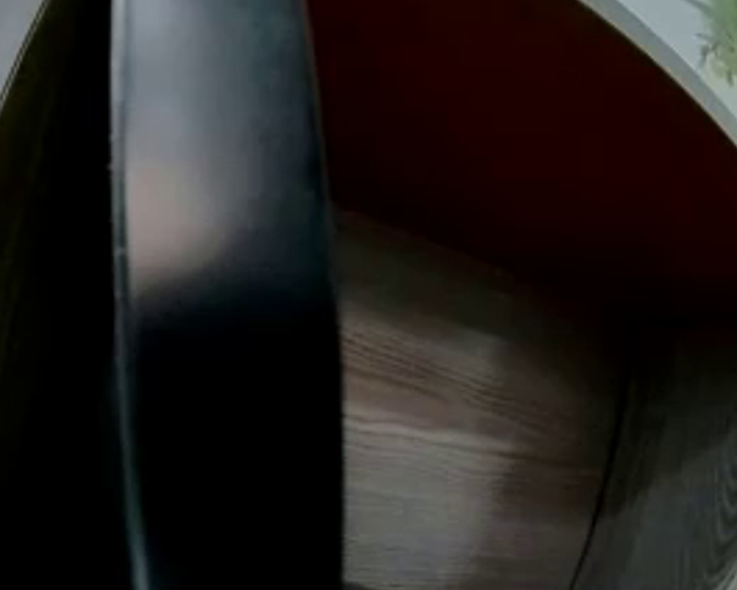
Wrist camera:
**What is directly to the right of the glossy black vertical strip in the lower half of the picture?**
A wood-grain surface

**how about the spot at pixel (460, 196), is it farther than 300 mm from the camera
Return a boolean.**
False

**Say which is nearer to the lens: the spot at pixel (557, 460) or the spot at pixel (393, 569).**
The spot at pixel (393, 569).

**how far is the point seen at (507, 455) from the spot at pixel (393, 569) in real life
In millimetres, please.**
85 mm.

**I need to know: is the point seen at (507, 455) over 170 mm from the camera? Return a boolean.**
True

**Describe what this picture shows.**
A dim close-up view shows a shiny black upright band in front of a dark red area and a brownish-grey wood-grain surface, with a bit of pale background and some green at the top right.

